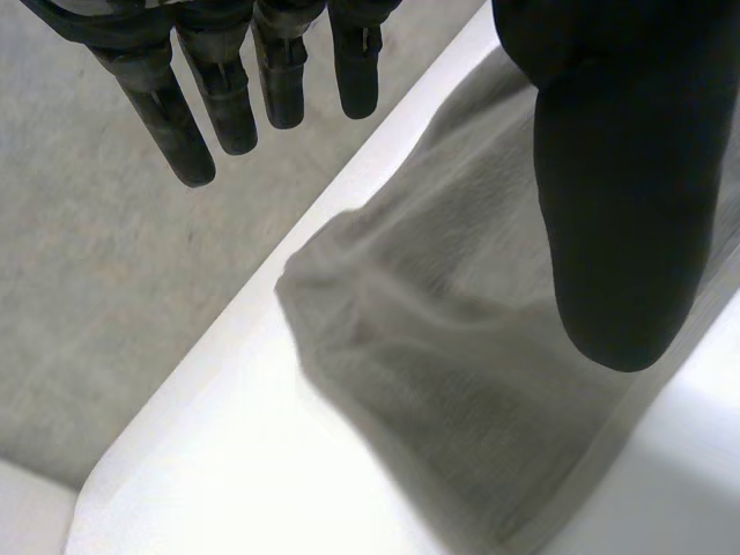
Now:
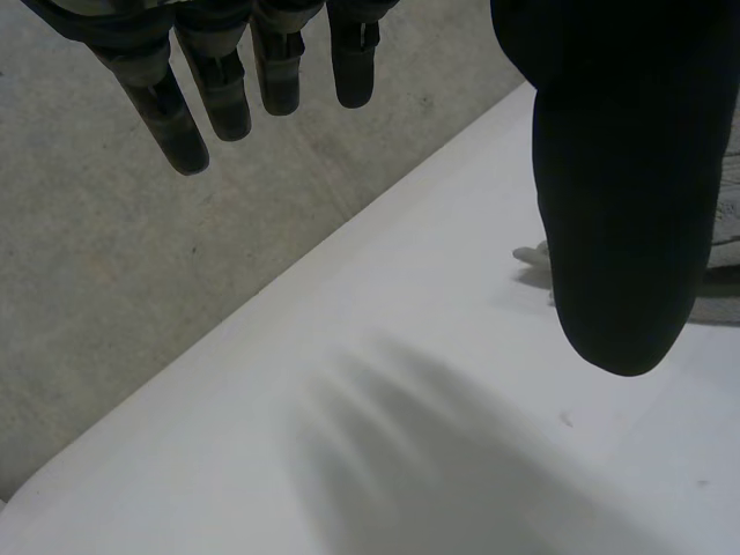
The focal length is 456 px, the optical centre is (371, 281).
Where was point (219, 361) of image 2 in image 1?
[235, 339]
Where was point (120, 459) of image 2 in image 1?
[167, 441]
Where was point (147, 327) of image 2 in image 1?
[163, 318]
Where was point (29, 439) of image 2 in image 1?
[83, 436]
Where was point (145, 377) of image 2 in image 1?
[172, 363]
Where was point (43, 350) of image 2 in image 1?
[74, 357]
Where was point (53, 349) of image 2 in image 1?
[83, 354]
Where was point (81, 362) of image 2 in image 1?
[111, 361]
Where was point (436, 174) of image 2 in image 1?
[410, 118]
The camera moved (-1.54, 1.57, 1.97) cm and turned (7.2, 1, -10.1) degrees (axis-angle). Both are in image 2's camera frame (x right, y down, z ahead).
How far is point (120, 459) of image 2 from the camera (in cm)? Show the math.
Match in image 1: (167, 441)
Lens distortion: small
With the camera's turn undone = (167, 441) rotated by (-7.2, -1, 10.1) degrees = (115, 468)
Parallax in y = 468 − 459 = 9 px, too small to triangulate
Estimated depth ≈ 43.4 cm
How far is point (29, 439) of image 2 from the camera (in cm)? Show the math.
Match in image 1: (83, 436)
Lens distortion: small
With the camera's turn undone = (83, 436) rotated by (-7.2, -1, 10.1) degrees = (29, 447)
Parallax in y = 447 − 439 = 8 px, too small to triangulate
Estimated depth ≈ 55.2 cm
